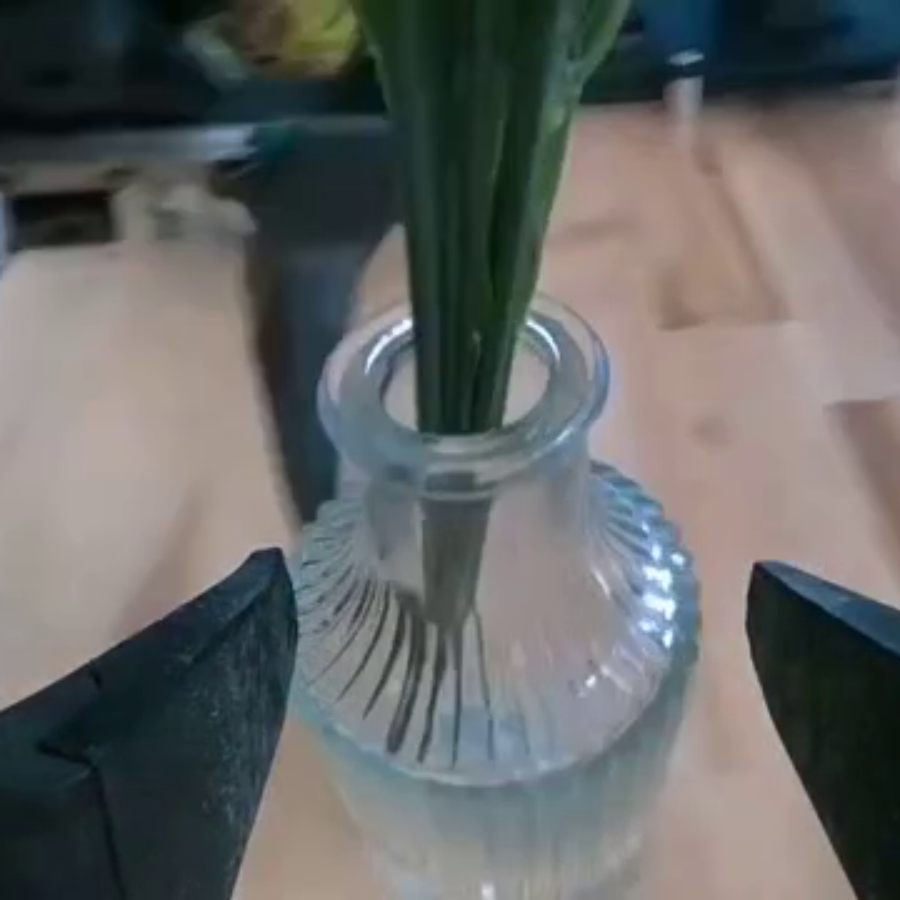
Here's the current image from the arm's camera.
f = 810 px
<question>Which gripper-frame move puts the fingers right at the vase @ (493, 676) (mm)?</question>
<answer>Left 5 mm / down 10 mm / back 5 mm.</answer>
